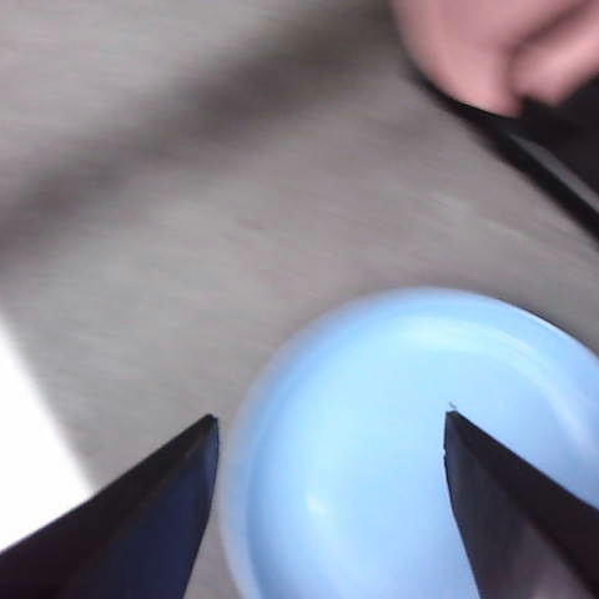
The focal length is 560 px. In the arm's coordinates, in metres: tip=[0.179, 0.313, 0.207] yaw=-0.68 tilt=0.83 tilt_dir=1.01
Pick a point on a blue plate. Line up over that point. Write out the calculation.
Blue plate: at (336, 511)
Where the gripper would land: (372, 510)
Error right in the picture ≈ -0.018 m
Error up in the picture ≈ 0.000 m
Picture right, in the arm's axes = (cos(yaw), sin(yaw)) = (cos(-0.68), sin(-0.68)) = (0.778, -0.629)
Picture up, in the arm's axes = (-sin(yaw), cos(yaw)) = (0.629, 0.778)
Move = error right × picture right + error up × picture up = -0.018 × (0.778, -0.629) + 0.000 × (0.629, 0.778) = (-0.014, 0.011) m
Goal = tip + move = (0.179, 0.313) + (-0.014, 0.011) = (0.165, 0.324) m
Distance to move = √((-0.014)² + 0.011²) = 0.018 m
Lined up already (within 0.02 m)? 0.018 < 0.02, so yes
